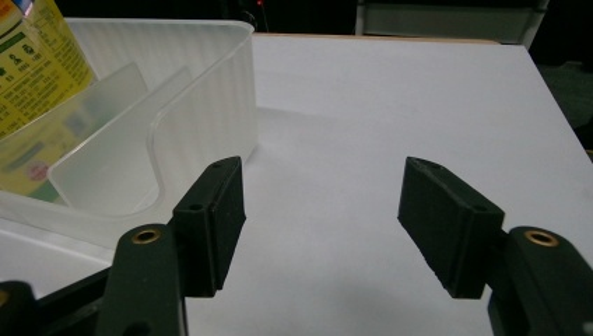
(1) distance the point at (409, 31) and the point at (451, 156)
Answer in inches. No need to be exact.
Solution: Just about 58 inches.
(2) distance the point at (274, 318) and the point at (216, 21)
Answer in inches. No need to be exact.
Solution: Just about 8 inches.
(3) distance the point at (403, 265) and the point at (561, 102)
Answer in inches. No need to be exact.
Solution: Just about 70 inches.
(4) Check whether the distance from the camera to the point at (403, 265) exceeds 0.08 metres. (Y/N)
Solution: Y
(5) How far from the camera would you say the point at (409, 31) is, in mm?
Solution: Close to 1482 millimetres.
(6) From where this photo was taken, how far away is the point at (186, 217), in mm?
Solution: 70 millimetres or so.
